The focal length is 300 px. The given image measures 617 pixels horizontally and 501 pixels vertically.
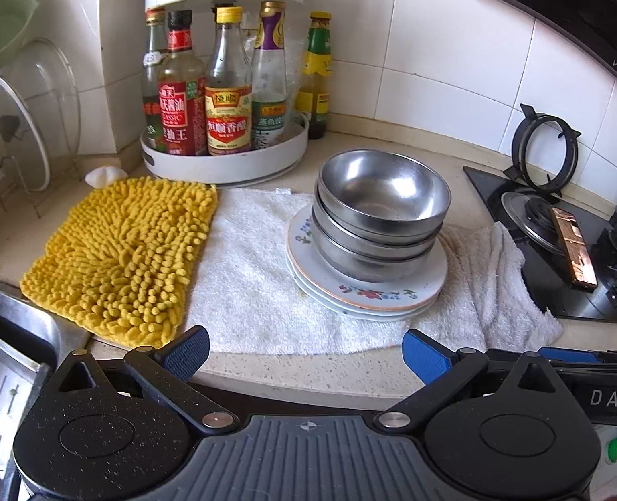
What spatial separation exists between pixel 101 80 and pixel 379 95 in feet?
1.817

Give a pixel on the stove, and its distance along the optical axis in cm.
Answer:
[549, 248], 40.7 cm

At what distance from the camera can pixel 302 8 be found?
18.81 inches

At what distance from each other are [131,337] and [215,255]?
13.4cm

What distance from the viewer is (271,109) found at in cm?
41.0

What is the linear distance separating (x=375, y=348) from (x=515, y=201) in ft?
1.553

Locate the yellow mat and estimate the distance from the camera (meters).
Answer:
(124, 252), 0.307 meters

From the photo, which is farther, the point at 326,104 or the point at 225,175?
the point at 326,104

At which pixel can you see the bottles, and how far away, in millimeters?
(213, 91), 340 millimeters

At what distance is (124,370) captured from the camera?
8.1 centimetres

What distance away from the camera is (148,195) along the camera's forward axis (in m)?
0.388

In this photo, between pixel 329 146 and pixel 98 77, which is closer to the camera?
pixel 98 77

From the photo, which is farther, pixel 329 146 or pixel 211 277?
pixel 329 146

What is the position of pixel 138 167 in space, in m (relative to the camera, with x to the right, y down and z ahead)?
(-0.309, -0.154, 0.479)

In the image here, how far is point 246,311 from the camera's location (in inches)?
11.11

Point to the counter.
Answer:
[389,148]

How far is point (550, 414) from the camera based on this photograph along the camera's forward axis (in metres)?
0.048

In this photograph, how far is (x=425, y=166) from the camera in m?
0.271

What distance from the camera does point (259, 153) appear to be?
41.2cm

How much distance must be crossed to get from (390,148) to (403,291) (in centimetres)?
43.8

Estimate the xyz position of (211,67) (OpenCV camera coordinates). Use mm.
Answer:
(-123, -236, 323)
